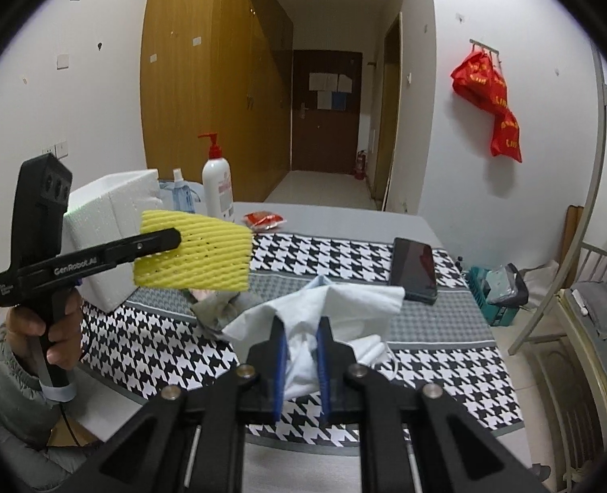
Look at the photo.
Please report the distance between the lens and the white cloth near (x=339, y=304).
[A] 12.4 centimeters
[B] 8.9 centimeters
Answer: [A] 12.4 centimeters
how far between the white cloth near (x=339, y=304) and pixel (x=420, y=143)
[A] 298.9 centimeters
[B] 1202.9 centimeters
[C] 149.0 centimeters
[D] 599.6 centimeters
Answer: [C] 149.0 centimeters
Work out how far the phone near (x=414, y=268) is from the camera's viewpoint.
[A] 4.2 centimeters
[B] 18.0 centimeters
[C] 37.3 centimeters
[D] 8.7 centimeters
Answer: [C] 37.3 centimeters
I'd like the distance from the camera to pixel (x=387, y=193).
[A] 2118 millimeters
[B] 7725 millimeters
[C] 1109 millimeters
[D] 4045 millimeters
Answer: [A] 2118 millimeters
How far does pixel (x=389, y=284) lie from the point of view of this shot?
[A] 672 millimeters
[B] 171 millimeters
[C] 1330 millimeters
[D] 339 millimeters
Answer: [D] 339 millimeters
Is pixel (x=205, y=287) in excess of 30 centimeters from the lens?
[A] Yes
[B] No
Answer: [B] No
